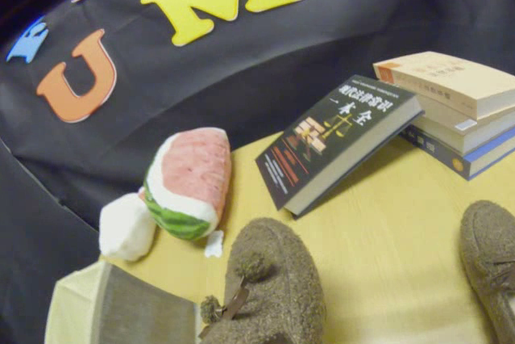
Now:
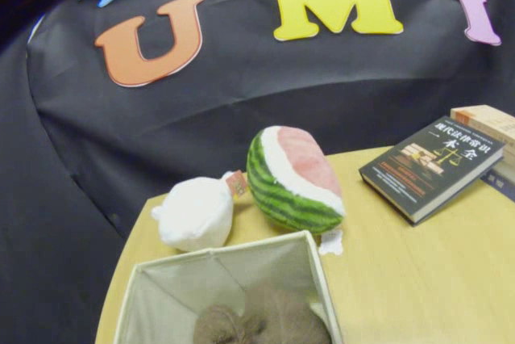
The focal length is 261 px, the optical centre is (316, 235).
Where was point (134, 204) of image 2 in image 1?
hidden
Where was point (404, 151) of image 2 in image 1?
[297, 129]
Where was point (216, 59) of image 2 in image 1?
[132, 79]
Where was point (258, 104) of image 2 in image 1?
[181, 109]
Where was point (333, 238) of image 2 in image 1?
[215, 240]
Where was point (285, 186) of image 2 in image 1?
[156, 201]
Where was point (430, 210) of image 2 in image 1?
[313, 198]
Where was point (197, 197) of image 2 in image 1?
[116, 215]
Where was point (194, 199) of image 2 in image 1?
[114, 217]
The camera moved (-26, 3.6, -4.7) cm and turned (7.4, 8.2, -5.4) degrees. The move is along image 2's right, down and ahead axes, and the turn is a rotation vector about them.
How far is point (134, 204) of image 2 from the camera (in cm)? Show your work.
Match in image 1: hidden, so can't triangulate
Depth by eye ≈ 71.8 cm
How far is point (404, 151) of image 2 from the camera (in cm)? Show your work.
Match in image 1: (297, 129)
Lens distortion: too large to triangulate
Depth by eye ≈ 49.0 cm
